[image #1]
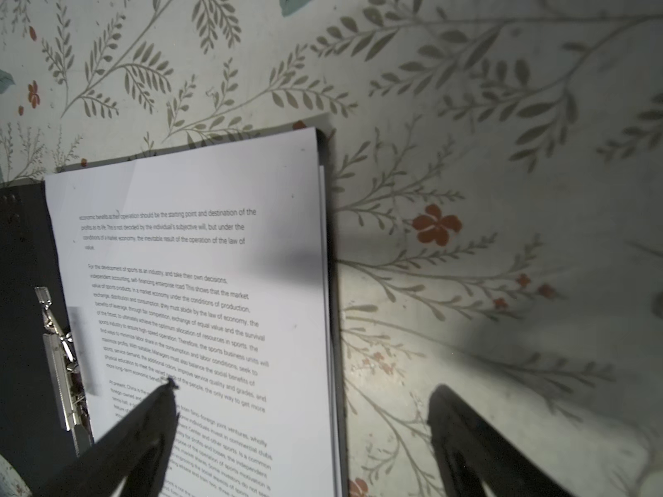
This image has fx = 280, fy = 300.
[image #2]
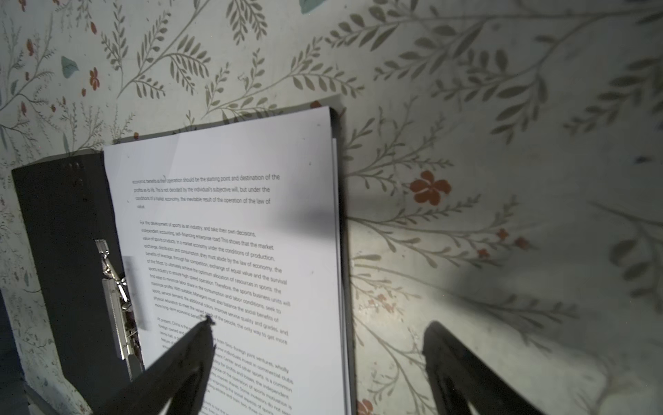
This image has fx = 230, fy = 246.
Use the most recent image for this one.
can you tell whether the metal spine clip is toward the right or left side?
Left.
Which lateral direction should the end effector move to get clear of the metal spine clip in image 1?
Right.
